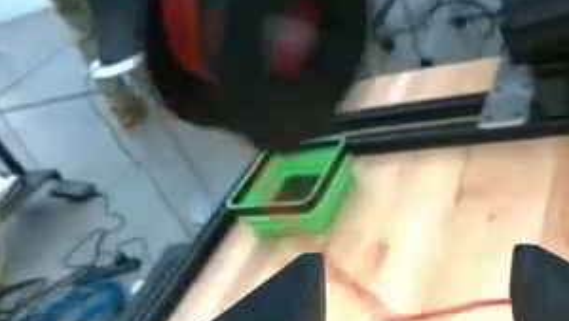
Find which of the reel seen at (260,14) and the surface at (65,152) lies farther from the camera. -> The surface at (65,152).
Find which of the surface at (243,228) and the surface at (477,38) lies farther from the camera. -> The surface at (477,38).
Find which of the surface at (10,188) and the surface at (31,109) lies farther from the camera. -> The surface at (31,109).
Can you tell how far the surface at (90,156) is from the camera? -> 3.20m.
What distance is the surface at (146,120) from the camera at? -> 3.26m.
